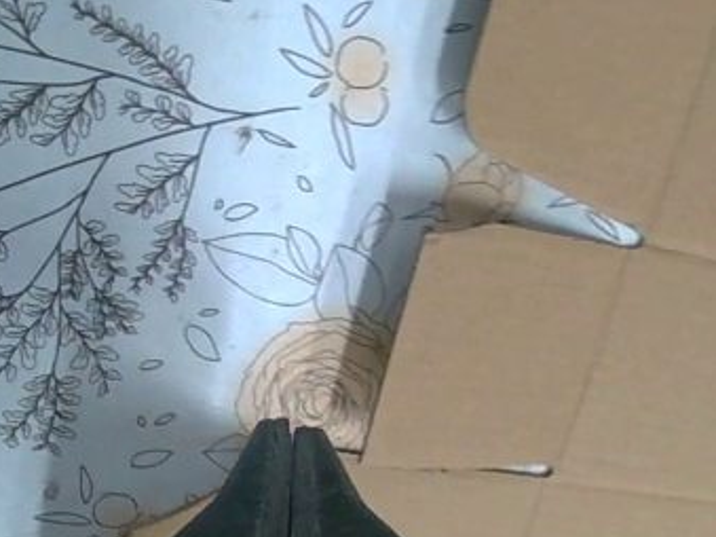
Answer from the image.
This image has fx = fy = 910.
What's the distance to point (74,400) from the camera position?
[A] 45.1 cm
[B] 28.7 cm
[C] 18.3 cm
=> [C]
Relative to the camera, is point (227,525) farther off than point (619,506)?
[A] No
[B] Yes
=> [A]
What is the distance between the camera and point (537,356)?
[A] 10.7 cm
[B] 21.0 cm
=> [B]
